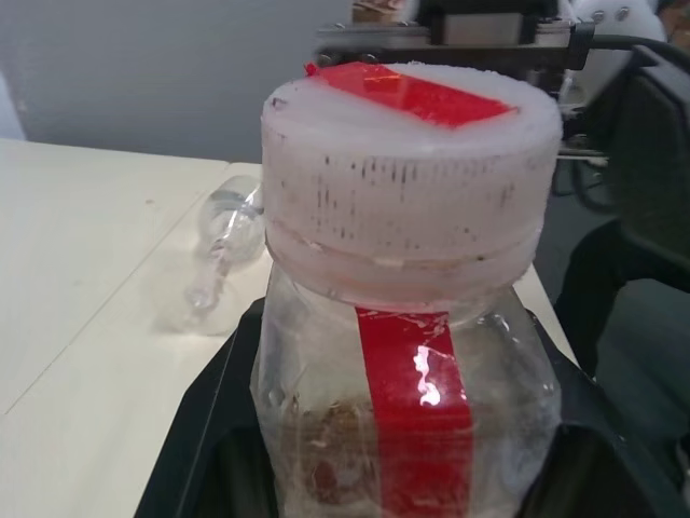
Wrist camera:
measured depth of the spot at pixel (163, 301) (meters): 0.361
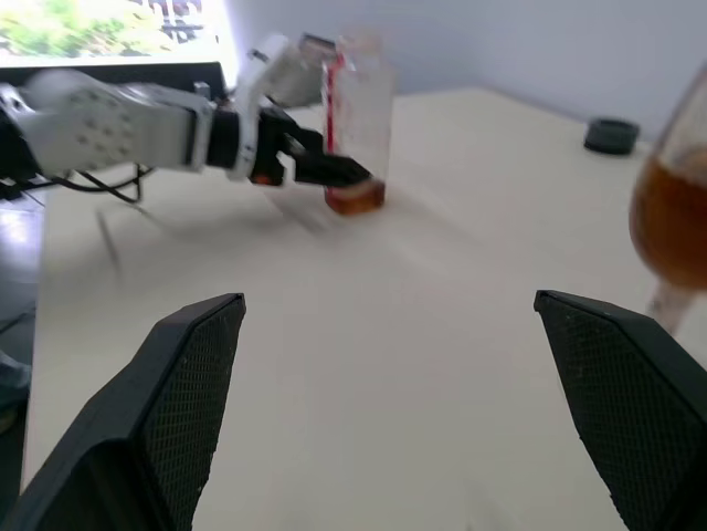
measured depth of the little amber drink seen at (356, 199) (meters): 0.428
